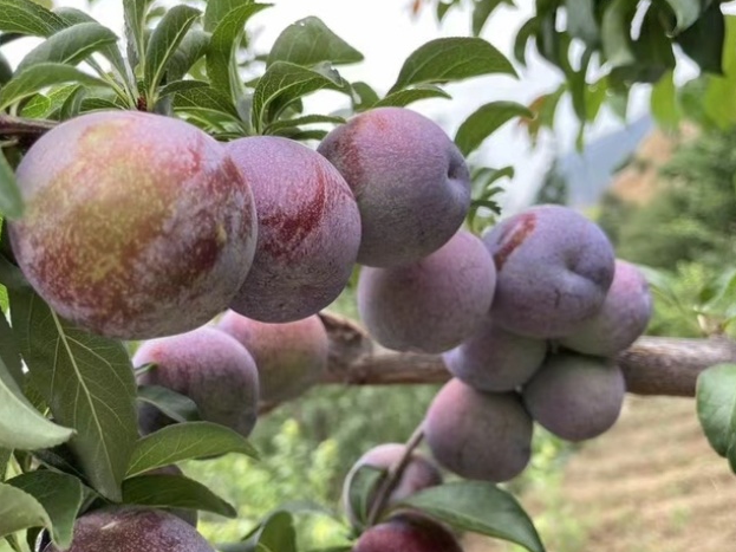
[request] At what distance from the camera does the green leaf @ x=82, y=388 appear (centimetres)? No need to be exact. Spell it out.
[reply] Thirty-three centimetres
